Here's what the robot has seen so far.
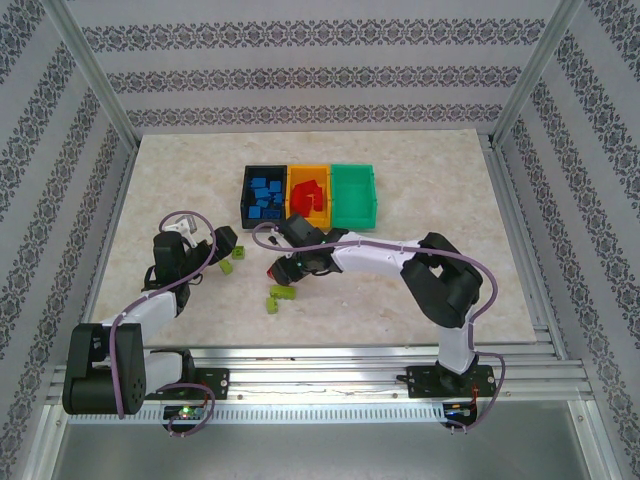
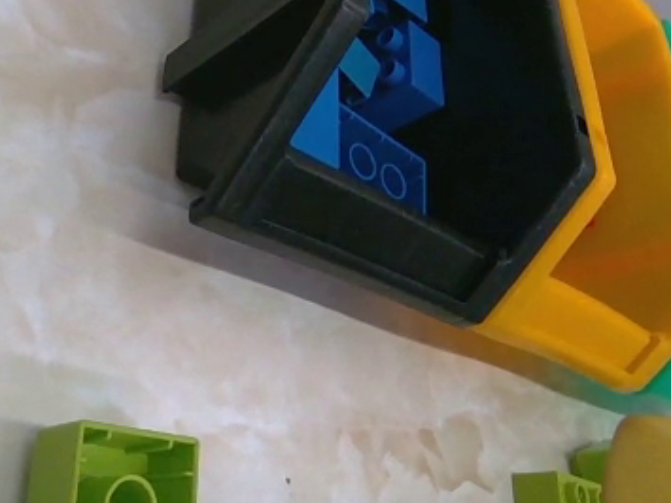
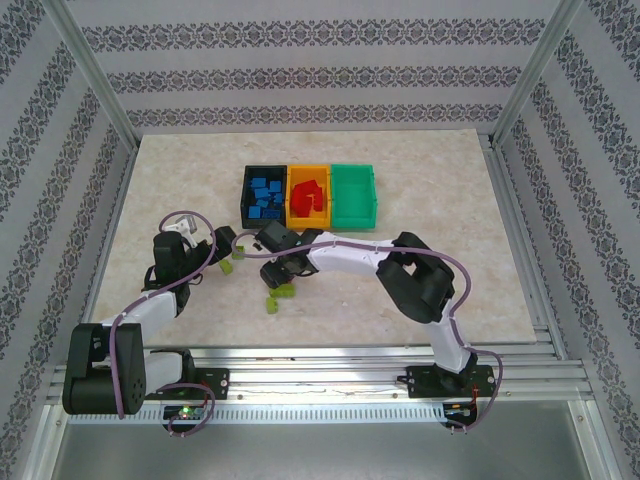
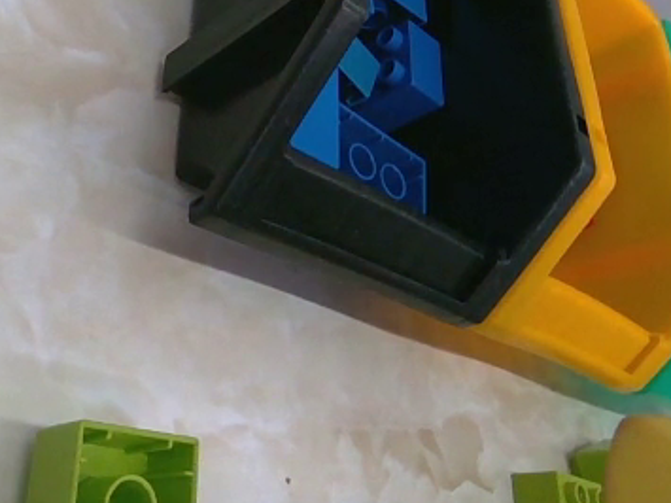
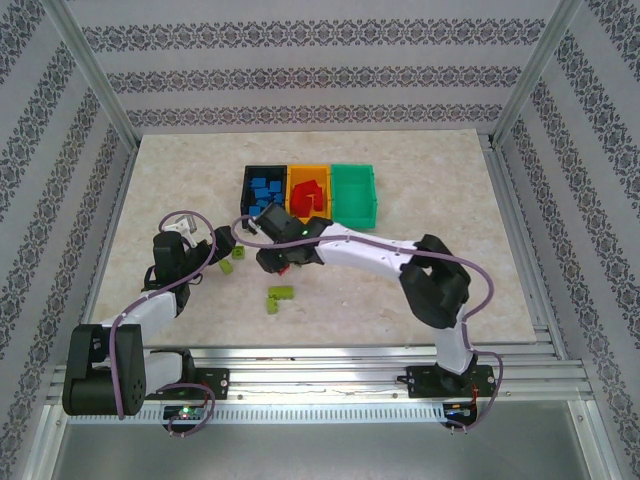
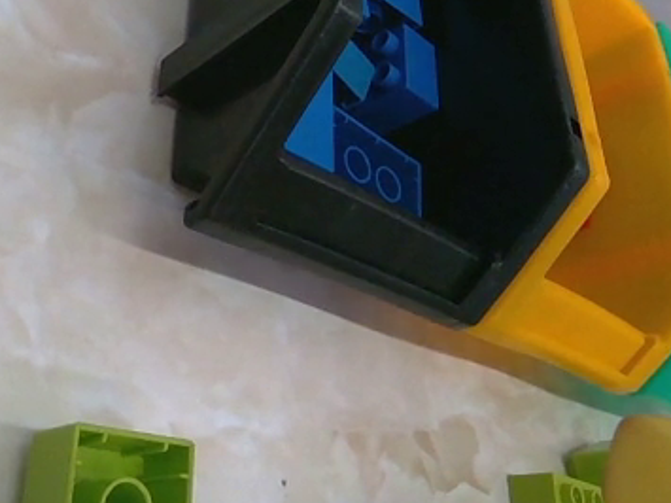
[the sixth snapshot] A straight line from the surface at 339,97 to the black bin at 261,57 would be six centimetres long.
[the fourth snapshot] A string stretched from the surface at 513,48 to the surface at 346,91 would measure seven centimetres.
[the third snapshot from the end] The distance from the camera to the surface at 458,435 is twenty-nine centimetres.
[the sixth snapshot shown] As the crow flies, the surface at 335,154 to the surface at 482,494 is fourteen centimetres.
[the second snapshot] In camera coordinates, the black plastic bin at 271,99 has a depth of eighteen centimetres.
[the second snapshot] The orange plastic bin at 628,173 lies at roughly thirty-seven centimetres from the camera.
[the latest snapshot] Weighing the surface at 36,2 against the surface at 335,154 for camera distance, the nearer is the surface at 36,2.
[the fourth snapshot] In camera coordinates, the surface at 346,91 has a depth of twenty-five centimetres.
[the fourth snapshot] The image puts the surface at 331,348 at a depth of twenty-five centimetres.
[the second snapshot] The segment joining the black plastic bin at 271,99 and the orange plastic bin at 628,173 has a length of twenty-four centimetres.
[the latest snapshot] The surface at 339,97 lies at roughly twenty-five centimetres from the camera.
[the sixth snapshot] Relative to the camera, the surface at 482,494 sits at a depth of thirty centimetres.
